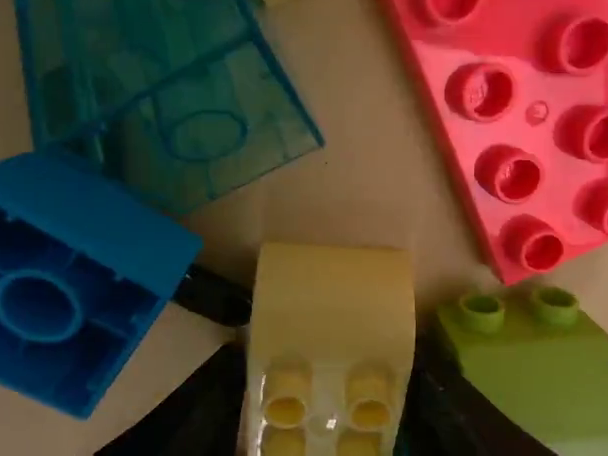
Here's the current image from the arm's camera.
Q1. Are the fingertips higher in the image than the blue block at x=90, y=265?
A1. No.

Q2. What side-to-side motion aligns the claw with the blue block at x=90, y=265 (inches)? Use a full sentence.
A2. Seen from the wrist camera, the blue block at x=90, y=265 is offset from the fingertips by 1.5 in left.

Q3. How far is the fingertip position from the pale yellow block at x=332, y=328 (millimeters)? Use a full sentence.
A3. The gap from the gripper tips to the pale yellow block at x=332, y=328 is around 29 mm.

